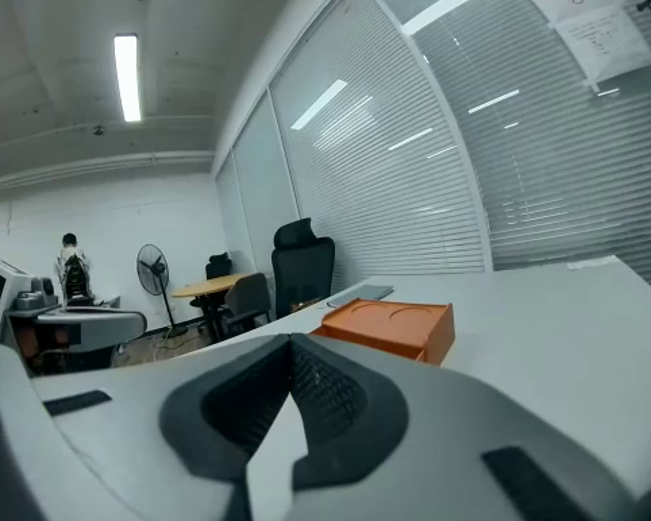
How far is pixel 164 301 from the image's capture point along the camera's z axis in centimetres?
259.8

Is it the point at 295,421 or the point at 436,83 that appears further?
the point at 436,83

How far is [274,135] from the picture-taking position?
1.427 m

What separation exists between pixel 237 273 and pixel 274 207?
1.759m

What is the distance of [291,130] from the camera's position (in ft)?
4.184

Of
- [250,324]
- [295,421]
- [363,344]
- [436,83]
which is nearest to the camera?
[295,421]

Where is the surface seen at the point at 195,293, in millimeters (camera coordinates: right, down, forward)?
(-1290, 369, 1803)

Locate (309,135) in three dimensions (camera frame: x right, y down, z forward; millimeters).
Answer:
(-80, -800, 1163)

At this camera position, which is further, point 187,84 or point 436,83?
point 187,84

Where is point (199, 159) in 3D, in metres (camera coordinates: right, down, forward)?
(-2.014, -1.606, 2.635)

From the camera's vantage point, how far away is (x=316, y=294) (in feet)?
3.902

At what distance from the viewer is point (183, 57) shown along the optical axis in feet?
4.625

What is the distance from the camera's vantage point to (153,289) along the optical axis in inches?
95.74

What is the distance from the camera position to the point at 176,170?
262.2 centimetres

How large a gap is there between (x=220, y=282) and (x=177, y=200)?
173.2cm

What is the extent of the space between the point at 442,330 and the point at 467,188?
0.595m

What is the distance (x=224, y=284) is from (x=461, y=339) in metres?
2.189

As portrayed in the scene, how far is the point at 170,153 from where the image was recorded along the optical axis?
2.252 m

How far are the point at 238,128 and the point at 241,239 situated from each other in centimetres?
140.2

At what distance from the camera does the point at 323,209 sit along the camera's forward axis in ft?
4.124

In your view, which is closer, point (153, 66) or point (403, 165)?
point (403, 165)

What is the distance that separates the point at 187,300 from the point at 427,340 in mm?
3476

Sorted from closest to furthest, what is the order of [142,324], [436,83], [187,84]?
1. [142,324]
2. [436,83]
3. [187,84]
